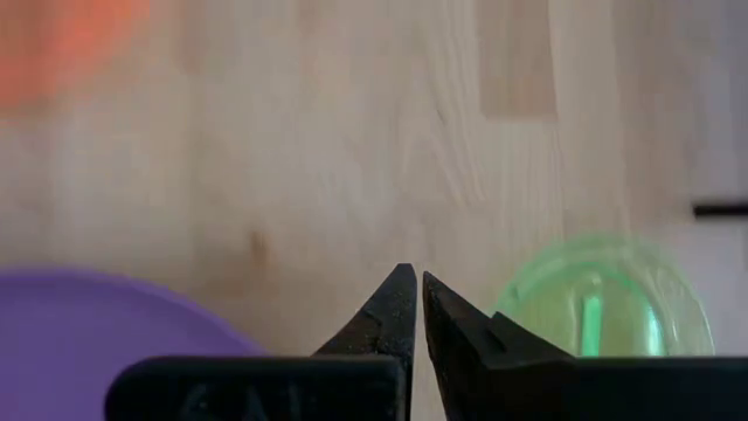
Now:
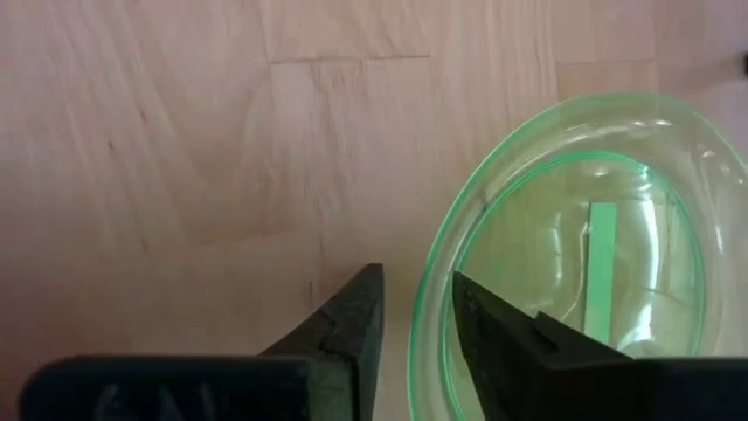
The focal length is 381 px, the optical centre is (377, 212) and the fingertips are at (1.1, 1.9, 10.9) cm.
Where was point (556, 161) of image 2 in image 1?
[566, 272]
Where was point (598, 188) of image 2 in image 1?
[594, 291]
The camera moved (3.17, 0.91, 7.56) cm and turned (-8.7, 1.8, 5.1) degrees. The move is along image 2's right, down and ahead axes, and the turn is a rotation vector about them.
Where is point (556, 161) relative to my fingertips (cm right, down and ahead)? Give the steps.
Match in image 1: (566, 272)
Lens distortion: small
Without the rotation = (566, 272) rotated by (8.7, -1.8, -5.1) degrees = (552, 197)
Shift in y = 197 - 161 = 36 px
Pixels from centre = 197 - 212 = -15 px
Depth = (focal length × move down - pixels from centre × move ahead) / shift = (381 × 0.91 - (-15) × 7.56) / 36 = (346.71 - (-113.4)) / 36 = 460.11 / 36 = 12.8 cm
Right of the camera = (x - centre x) × depth / focal length = (556 - 377) × 12.8 / 381 = 6.0 cm
Down from the camera = (y - centre y) × depth / focal length = (161 - 212) × 12.8 / 381 = -1.7 cm
Offset = (right, down, depth) - fingertips = (6.0, -1.7, 12.8) - (1.1, 1.9, 10.9) = (4.9, -3.6, 1.9) cm
Between the fingers? no
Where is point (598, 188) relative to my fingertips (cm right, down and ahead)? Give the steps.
Match in image 1: (594, 291)
Lens distortion: small, but the point shifts too little to triangulate reliably
Estimated depth ≈ 13.2 cm
Right of the camera = (x - centre x) × depth / focal length = (598 - 377) × 13.2 / 381 = 7.7 cm
Down from the camera = (y - centre y) × depth / focal length = (188 - 212) × 13.2 / 381 = -0.8 cm
Offset = (right, down, depth) - fingertips = (7.7, -0.8, 13.2) - (1.1, 1.9, 10.9) = (6.6, -2.7, 2.3) cm
Between the fingers? no
